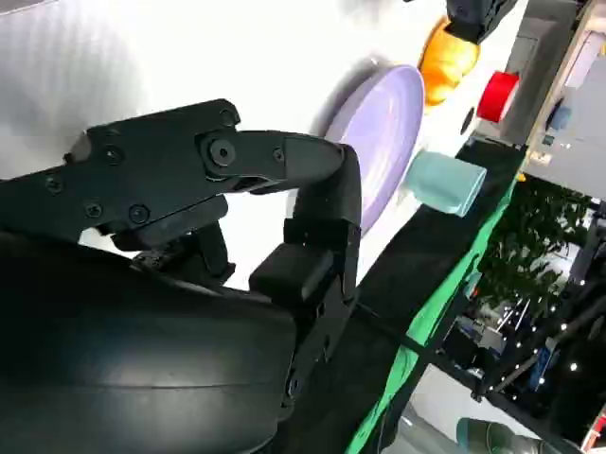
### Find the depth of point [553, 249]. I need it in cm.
413.0 cm

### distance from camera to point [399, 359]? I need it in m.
0.885 m

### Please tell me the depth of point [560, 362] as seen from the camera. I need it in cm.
459.2 cm

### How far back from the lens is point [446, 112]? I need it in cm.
57.6 cm

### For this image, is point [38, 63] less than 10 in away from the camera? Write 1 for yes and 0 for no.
1

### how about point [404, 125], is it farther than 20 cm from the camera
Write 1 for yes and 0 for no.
1

